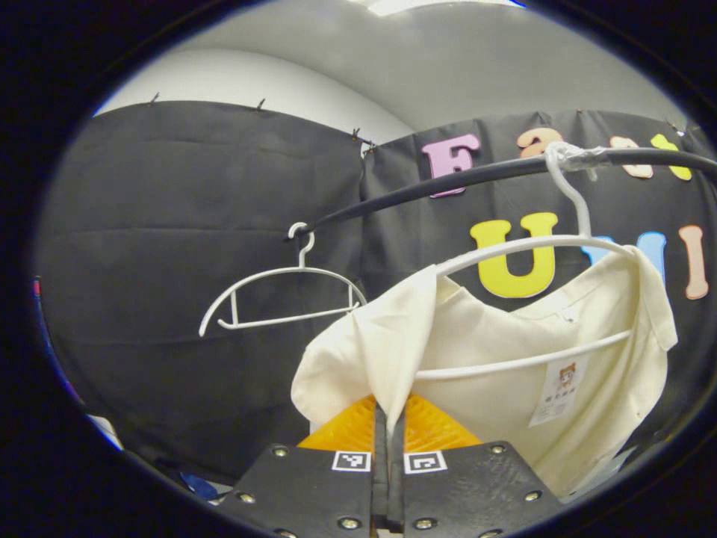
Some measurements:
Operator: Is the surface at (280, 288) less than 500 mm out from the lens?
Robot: Nope.
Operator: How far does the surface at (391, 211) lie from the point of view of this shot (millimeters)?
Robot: 1099 mm.
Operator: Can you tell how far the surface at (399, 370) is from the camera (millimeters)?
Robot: 112 mm.
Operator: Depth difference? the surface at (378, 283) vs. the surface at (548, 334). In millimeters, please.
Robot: 920 mm.
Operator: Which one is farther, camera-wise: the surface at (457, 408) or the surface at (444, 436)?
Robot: The surface at (457, 408).
